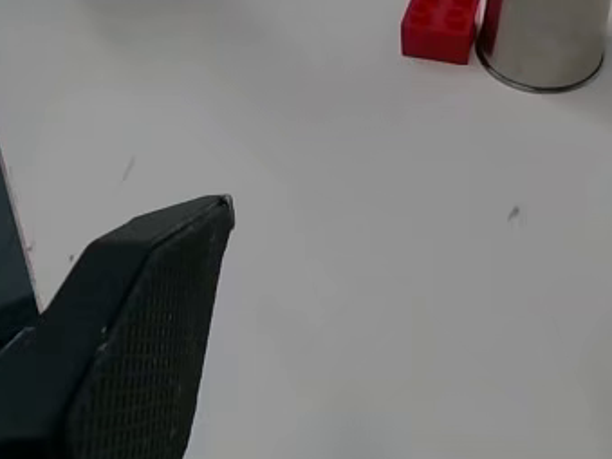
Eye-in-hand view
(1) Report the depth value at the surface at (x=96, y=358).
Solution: 6.6 centimeters
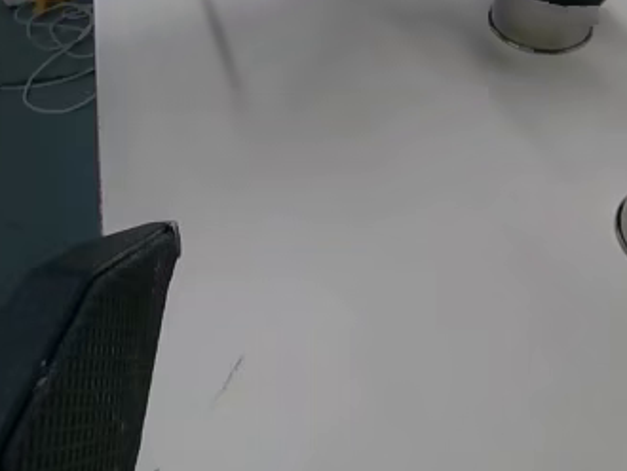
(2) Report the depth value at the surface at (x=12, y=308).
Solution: 7.5 centimeters
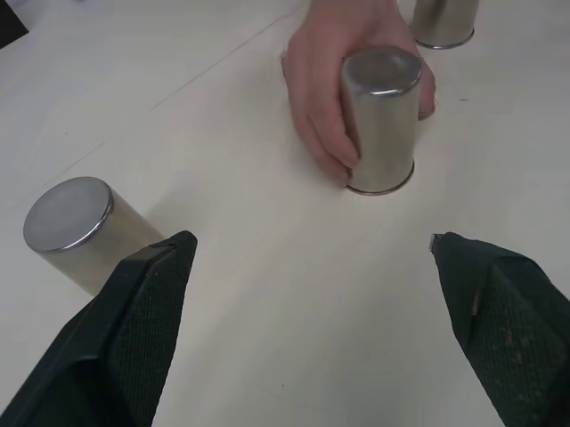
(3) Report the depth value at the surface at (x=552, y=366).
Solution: 5.7 centimeters
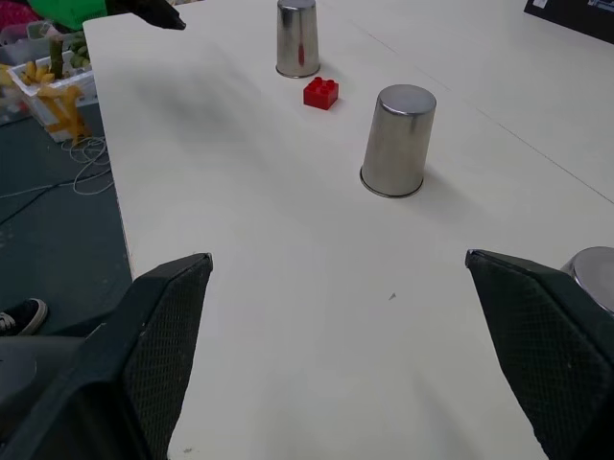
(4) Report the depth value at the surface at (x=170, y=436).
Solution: 7.3 centimeters
